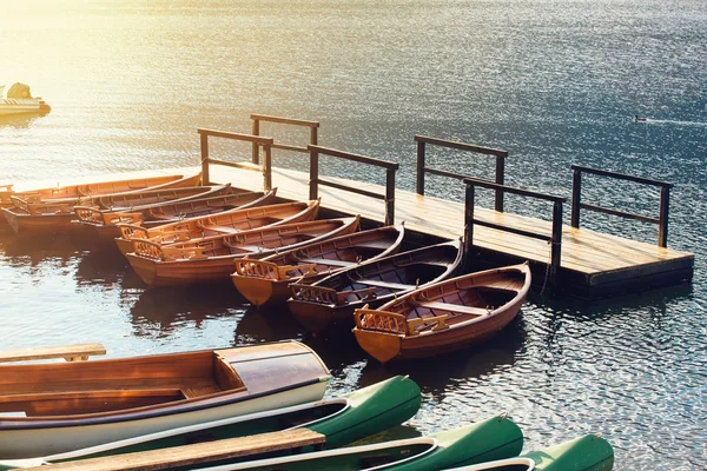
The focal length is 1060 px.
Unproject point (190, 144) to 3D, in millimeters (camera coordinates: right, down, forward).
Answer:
(-6520, -3648, 42312)

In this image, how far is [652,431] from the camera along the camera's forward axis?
14430 mm

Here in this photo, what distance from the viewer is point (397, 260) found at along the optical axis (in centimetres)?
1945

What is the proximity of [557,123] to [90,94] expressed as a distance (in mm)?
26116

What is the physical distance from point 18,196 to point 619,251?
13462 mm

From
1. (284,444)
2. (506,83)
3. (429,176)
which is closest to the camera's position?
(284,444)

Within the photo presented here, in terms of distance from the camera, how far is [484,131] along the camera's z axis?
4425 cm

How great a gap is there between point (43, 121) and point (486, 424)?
39470 millimetres

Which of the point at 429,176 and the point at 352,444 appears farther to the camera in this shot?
the point at 429,176

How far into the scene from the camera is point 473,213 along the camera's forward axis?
20578 mm

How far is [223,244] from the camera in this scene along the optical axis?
67.9 feet

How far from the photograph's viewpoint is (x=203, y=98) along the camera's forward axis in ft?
185

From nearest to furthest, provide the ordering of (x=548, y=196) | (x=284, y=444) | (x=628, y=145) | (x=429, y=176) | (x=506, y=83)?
(x=284, y=444) < (x=548, y=196) < (x=429, y=176) < (x=628, y=145) < (x=506, y=83)

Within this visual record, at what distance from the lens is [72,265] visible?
73.4 ft

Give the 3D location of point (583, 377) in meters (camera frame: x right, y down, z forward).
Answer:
(3.56, 2.19, 16.36)

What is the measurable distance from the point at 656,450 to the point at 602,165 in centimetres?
2368

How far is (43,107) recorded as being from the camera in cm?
5019

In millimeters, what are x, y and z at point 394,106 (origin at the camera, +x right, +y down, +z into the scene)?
(1960, -6220, 51062)

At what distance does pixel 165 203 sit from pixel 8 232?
13.4 ft

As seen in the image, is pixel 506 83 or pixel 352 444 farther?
pixel 506 83

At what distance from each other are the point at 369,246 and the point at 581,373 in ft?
18.2

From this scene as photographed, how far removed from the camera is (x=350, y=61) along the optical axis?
72.4m

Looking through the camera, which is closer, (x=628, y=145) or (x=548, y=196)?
(x=548, y=196)
